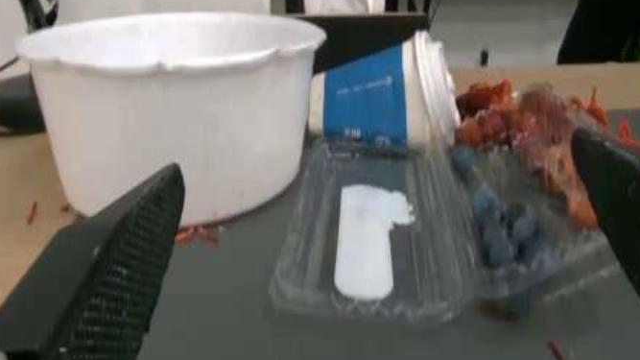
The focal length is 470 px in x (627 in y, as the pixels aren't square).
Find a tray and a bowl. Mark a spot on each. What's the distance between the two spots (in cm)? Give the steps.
Tray: at (373, 242), depth ≈ 30.7 cm
Bowl: at (163, 97), depth ≈ 28.0 cm
Offset in the image plane ≈ 14.7 cm
Depth offset = 30.7 - 28.0 = 2.7 cm
Straight-line distance = √(offset in the image plane² + depth offset²) = √(14.7² + 2.7²) = 14.9 cm
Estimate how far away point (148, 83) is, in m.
0.274
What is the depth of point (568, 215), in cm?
32.7
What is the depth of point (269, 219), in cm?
33.4
